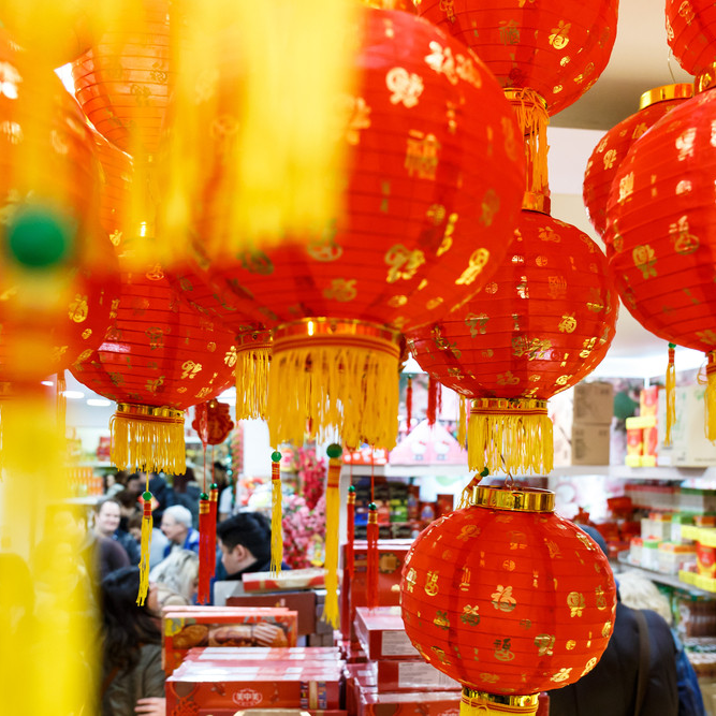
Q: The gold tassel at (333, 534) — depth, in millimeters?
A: 938 mm
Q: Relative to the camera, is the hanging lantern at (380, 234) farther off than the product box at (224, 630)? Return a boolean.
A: false
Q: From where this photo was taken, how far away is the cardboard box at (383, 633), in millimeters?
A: 2310 mm
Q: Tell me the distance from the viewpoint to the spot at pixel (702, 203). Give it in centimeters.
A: 91.5 cm
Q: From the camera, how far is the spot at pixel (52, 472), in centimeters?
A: 78.1 cm
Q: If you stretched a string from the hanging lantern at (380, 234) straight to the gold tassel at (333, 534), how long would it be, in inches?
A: 12.0 in
